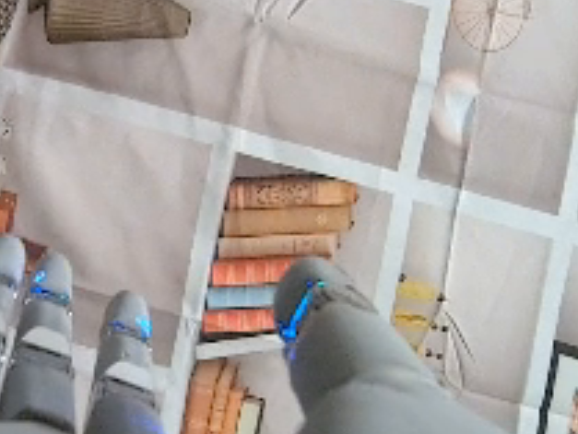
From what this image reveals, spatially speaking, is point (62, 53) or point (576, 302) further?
point (576, 302)

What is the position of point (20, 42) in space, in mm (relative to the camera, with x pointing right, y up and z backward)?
(-218, 137, -484)

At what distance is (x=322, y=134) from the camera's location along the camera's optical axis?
564 millimetres

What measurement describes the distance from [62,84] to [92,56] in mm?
34

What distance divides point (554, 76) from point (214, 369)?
14.54 inches

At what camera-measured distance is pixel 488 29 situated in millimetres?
623

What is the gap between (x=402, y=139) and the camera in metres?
0.59

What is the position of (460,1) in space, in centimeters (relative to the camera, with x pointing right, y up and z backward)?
(12.9, 16.5, -61.7)

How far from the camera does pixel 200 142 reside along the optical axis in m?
0.53

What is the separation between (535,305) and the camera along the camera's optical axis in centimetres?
61.4

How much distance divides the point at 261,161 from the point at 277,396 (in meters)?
0.18

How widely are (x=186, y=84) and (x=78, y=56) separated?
93 mm

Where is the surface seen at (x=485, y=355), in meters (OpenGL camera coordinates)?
(0.152, -0.110, -0.595)

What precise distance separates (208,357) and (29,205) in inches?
7.44

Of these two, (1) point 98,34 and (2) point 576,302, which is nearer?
(1) point 98,34

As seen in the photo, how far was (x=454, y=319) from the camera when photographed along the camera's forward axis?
58.8 centimetres

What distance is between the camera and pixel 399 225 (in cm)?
57.9

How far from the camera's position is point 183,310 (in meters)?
0.51

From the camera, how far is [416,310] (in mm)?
577

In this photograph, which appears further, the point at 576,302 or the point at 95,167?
the point at 576,302

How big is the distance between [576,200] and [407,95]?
16.5cm
